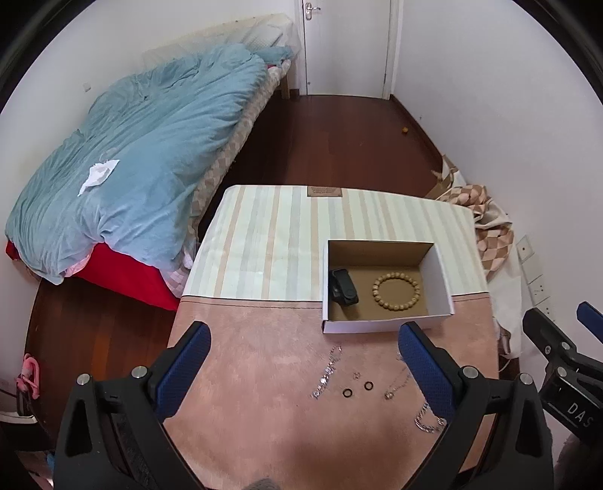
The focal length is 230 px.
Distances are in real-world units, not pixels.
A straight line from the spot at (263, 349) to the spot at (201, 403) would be thirteen centimetres long.
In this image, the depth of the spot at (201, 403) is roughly twenty-seven centimetres.
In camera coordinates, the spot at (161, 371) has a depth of seven centimetres.
